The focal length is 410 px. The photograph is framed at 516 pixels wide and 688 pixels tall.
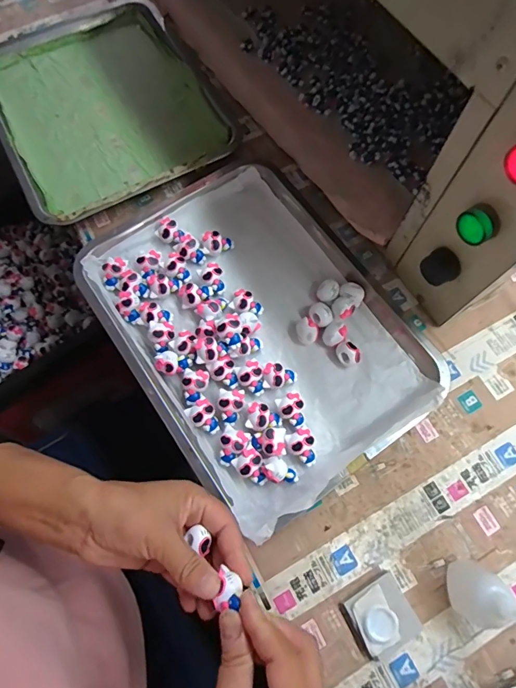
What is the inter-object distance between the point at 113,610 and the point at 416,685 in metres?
0.28

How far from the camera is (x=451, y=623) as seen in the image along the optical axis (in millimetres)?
362

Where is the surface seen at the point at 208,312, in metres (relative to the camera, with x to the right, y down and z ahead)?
(-0.051, -0.032, 0.422)

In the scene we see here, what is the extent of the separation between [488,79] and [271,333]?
26.6 cm

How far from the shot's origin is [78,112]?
0.54 meters

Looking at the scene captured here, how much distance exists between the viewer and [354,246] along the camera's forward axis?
0.47 meters

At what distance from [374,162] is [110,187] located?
1.032ft

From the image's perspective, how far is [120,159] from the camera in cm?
50.6

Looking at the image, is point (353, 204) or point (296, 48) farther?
point (296, 48)

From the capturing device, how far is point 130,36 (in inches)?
22.77

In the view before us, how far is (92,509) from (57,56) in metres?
0.61

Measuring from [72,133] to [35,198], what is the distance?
0.12m

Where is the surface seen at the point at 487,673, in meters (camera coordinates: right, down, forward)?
(0.193, 0.277, 0.349)

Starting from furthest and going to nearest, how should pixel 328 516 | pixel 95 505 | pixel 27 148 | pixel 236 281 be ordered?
pixel 27 148
pixel 236 281
pixel 328 516
pixel 95 505

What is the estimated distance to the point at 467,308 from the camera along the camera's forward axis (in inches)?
17.64

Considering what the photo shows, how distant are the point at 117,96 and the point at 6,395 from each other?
43.7cm

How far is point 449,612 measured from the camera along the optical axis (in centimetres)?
36.4

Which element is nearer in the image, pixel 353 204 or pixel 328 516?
pixel 328 516

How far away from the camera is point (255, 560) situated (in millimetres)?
370

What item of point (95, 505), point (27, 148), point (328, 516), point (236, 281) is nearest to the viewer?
point (95, 505)

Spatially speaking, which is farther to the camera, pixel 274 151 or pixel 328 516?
pixel 274 151

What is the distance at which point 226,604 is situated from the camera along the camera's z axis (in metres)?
0.28

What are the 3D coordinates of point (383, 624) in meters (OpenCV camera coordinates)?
(0.105, 0.234, 0.347)
